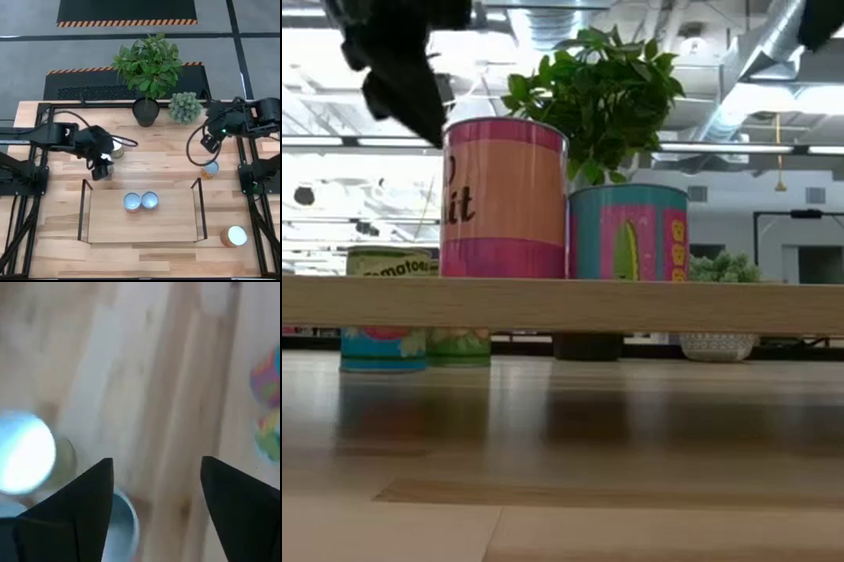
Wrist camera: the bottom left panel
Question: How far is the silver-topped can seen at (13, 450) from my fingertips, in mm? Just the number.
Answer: 141

